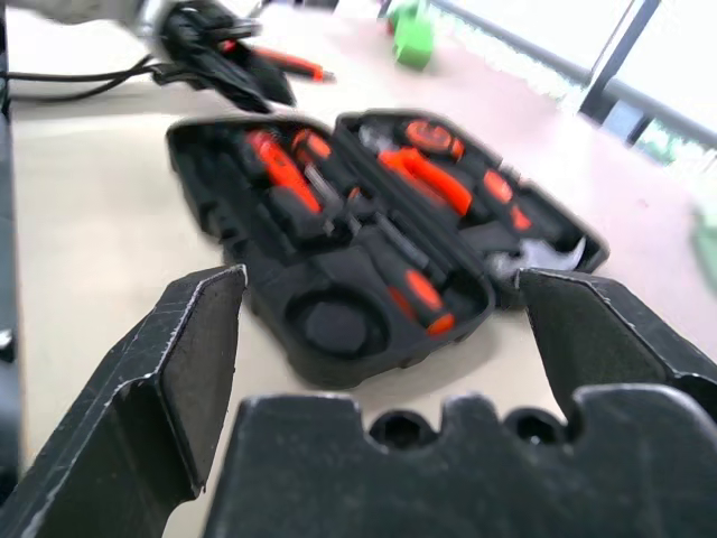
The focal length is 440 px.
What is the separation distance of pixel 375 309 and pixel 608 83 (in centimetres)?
78.2

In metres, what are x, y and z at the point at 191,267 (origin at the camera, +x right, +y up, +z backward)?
(-0.097, 0.000, -0.263)

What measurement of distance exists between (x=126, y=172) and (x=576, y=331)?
1.052ft

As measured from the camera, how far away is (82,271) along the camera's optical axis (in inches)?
9.44

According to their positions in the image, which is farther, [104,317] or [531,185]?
[531,185]

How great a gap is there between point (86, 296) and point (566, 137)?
686mm

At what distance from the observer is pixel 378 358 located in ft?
0.730

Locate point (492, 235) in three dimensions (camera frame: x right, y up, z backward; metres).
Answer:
(0.105, 0.024, -0.335)

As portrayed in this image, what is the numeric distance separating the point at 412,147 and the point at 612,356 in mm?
367

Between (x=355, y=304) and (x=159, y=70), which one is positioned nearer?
(x=355, y=304)

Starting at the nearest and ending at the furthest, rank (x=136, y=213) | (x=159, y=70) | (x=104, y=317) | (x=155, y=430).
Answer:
(x=155, y=430), (x=104, y=317), (x=136, y=213), (x=159, y=70)

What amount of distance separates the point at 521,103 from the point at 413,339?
66.8cm

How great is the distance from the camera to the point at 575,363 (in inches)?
3.13

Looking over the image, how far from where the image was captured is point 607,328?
0.227 feet

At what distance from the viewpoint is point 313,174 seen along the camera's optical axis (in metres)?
0.343

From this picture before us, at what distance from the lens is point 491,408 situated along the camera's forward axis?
0.160ft

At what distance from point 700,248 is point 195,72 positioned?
52.8 cm

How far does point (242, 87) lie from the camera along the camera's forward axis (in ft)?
1.147

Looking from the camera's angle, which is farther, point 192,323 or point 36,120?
point 36,120

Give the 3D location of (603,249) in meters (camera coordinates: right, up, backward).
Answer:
(0.202, 0.015, -0.356)

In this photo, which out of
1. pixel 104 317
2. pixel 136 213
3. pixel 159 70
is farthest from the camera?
pixel 159 70

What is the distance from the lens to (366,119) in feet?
1.387

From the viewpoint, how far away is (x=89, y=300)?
228 mm
